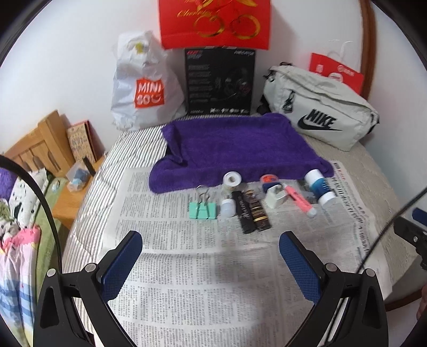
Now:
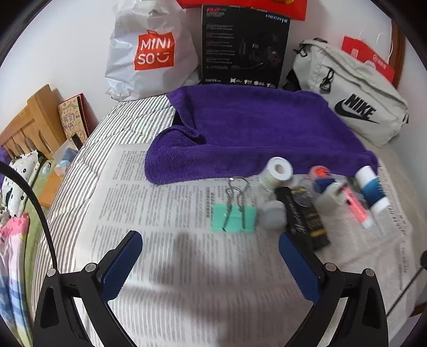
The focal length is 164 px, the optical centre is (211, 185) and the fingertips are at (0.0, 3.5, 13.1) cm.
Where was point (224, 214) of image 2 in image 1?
[196, 209]
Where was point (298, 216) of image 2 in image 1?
[245, 209]
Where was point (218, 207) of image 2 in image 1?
[192, 205]
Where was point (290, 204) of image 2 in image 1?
[241, 201]
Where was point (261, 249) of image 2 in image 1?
[219, 229]
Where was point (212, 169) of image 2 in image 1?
[191, 182]
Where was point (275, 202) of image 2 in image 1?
[227, 200]
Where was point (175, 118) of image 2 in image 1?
[167, 148]
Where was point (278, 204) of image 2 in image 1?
[229, 201]
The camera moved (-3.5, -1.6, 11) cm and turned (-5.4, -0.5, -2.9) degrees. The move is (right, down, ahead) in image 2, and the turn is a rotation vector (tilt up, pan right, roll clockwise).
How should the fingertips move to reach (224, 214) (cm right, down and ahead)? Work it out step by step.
In image 1: (196, 209)
Lens distortion: small
Without the rotation = (196, 209) rotated by (5.4, 0.5, 2.9) degrees = (197, 193)
Disparity in x = 197 - 224 = -27 px
Pixels from centre = 197 - 211 = -14 px
Depth = (focal length * move right - pixels from centre * move ahead) / disparity = (164 * (-3.5) - (-14) * 11) / (-27) = (-574 - (-154)) / (-27) = -420 / (-27) = 15.6 cm
Right of the camera = (x - centre x) * depth / focal length = (224 - 211) * 15.6 / 164 = 1.2 cm
Down from the camera = (y - centre y) * depth / focal length = (214 - 185) * 15.6 / 164 = 2.8 cm
From the fingertips = (right, down, depth) - fingertips = (1.2, 2.8, 15.6) - (0.0, 3.5, 13.1) = (1.2, -0.7, 2.5) cm
Would the fingertips close on that exact spot? no
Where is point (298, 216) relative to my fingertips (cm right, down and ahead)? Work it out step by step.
In image 1: (245, 209)
Lens distortion: too large to triangulate
Depth: about 15.0 cm
Right of the camera: about 9.0 cm
Down from the camera: about 3.2 cm
From the fingertips = (right, down, depth) - fingertips = (9.0, 3.2, 15.0) - (0.0, 3.5, 13.1) = (9.0, -0.3, 1.9) cm
Would the fingertips close on that exact spot? no
